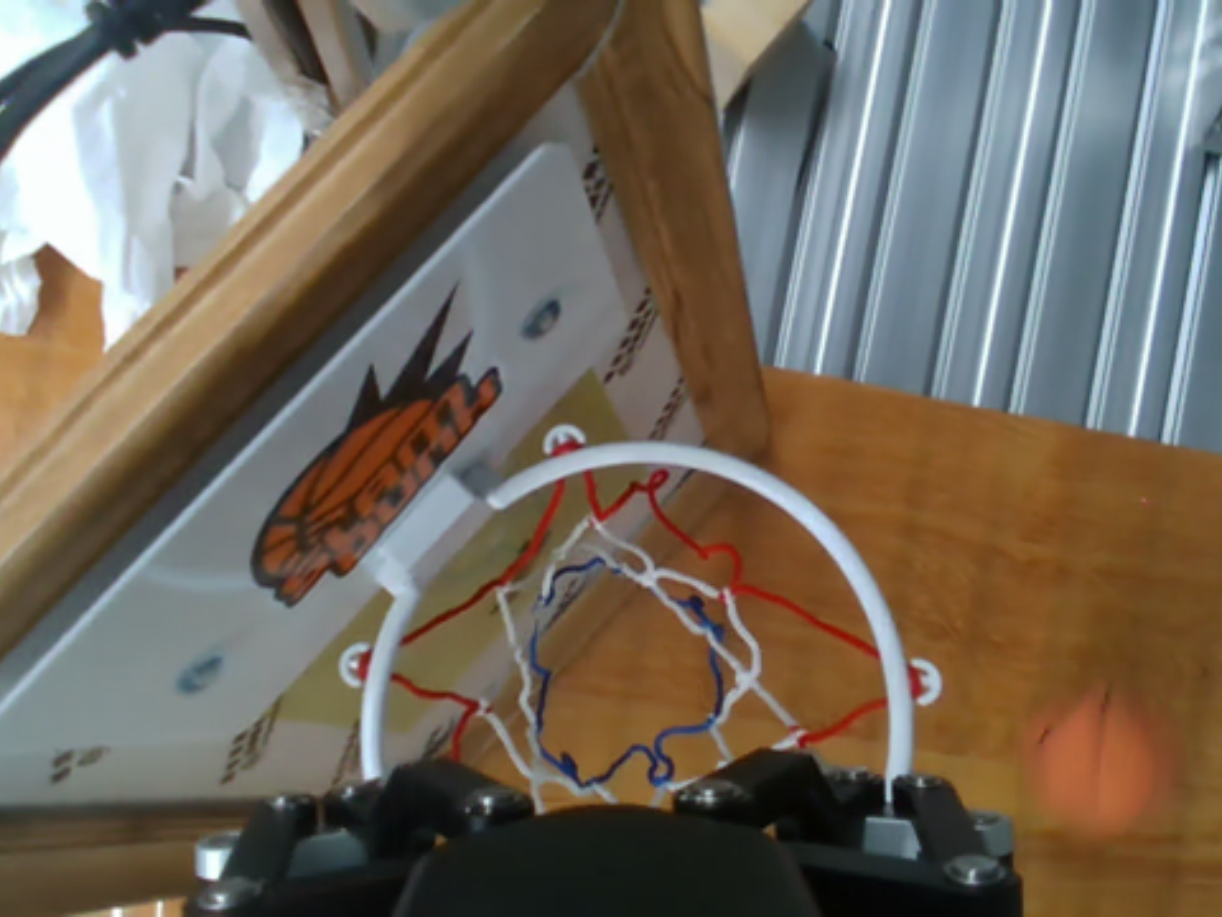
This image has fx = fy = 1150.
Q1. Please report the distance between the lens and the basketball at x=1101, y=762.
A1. 0.556 m.

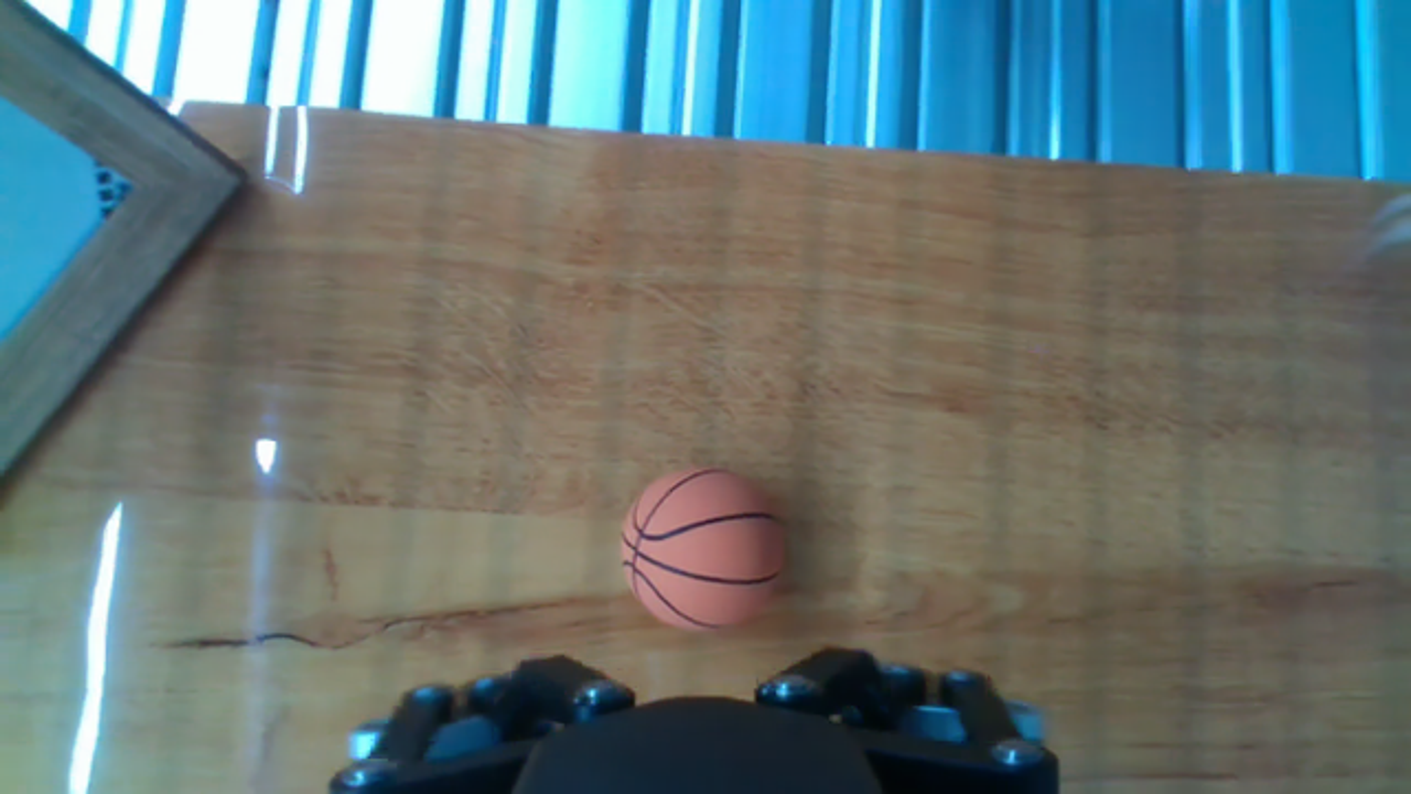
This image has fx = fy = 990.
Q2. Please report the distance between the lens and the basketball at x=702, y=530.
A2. 0.346 m.

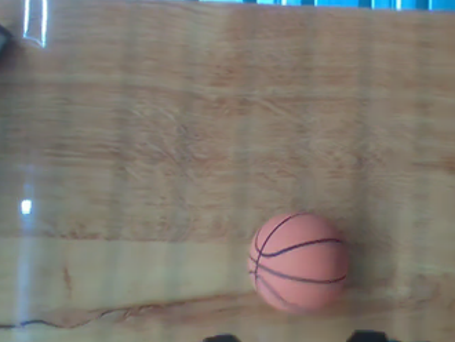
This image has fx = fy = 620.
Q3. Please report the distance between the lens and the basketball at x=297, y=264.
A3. 0.348 m.

